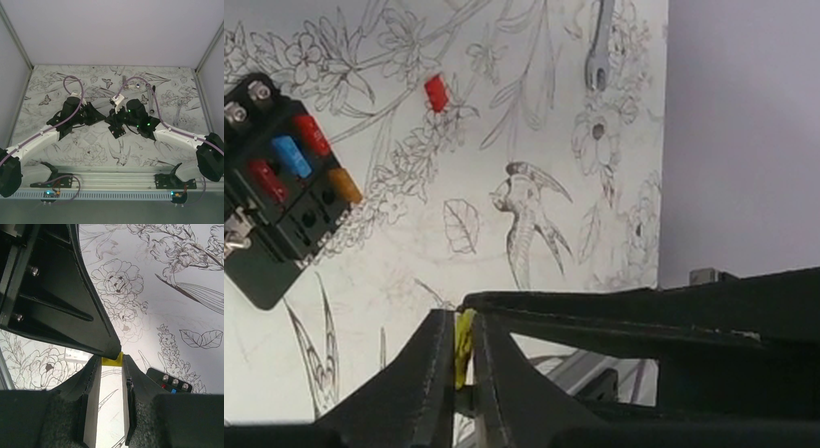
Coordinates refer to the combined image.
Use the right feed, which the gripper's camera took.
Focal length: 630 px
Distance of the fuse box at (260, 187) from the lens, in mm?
254

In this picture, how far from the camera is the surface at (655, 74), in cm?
67.7

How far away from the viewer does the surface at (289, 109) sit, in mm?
264

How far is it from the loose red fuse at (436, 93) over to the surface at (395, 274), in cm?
10.9

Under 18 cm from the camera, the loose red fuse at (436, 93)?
no

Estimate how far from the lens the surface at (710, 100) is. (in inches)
28.0

